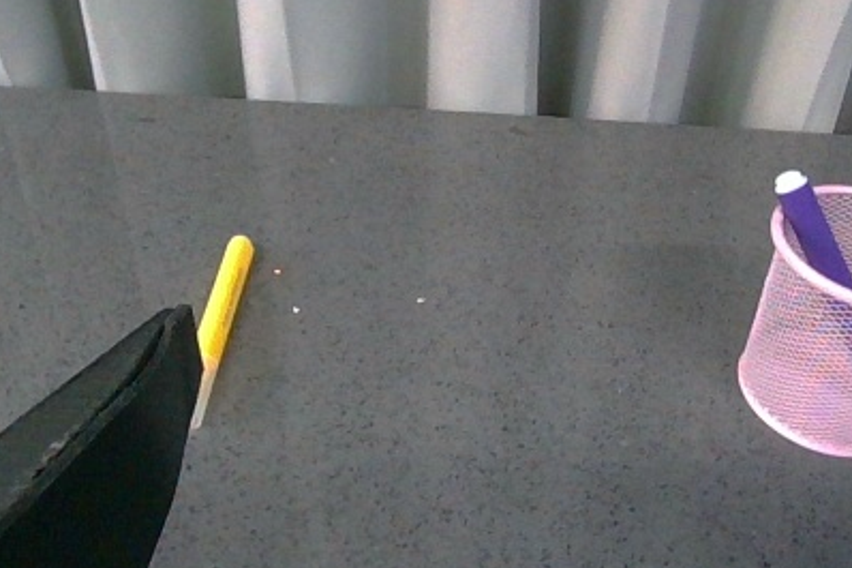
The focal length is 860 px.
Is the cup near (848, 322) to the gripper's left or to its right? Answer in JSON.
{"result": "right"}
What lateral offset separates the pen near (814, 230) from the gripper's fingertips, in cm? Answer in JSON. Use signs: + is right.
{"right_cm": 15.4}
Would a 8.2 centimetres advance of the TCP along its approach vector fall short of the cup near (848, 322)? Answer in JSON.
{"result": true}
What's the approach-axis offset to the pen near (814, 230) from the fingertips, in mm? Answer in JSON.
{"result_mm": 241}
